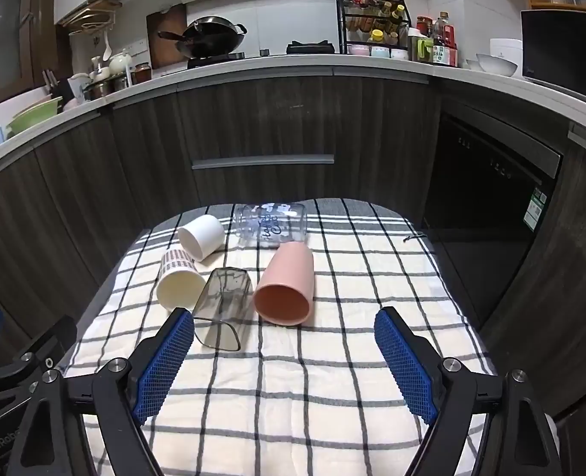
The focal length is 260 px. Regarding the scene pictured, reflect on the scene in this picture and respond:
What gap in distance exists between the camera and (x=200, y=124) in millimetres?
935

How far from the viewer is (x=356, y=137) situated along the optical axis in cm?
93.3

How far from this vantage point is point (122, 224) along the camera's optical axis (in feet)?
3.566

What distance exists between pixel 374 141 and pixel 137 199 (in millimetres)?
1135

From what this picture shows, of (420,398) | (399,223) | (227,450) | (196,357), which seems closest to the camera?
(420,398)

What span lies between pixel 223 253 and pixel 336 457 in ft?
1.233

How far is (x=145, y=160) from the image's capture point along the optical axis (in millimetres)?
1032

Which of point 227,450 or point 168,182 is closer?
point 227,450

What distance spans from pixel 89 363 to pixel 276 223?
37.7 centimetres

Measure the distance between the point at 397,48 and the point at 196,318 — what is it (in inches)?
51.28

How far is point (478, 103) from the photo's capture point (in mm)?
535

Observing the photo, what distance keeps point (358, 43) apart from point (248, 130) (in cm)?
66.9

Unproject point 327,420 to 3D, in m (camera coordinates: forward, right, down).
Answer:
(0.230, 0.038, 0.193)

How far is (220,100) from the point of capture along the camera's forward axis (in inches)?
34.45

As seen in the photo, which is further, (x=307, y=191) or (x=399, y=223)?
(x=307, y=191)

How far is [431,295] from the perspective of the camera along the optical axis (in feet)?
1.175

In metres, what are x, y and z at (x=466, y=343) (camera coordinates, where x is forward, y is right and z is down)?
(0.281, 0.236, 0.142)

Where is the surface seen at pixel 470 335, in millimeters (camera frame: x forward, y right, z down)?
(290, 250, 135)

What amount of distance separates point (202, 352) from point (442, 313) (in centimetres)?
33.7

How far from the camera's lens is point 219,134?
37.73 inches

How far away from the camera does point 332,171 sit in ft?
3.367

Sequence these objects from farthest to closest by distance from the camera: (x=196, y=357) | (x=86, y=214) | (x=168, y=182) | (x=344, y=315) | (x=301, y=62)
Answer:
(x=168, y=182) → (x=86, y=214) → (x=301, y=62) → (x=344, y=315) → (x=196, y=357)

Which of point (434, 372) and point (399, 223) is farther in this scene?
point (399, 223)
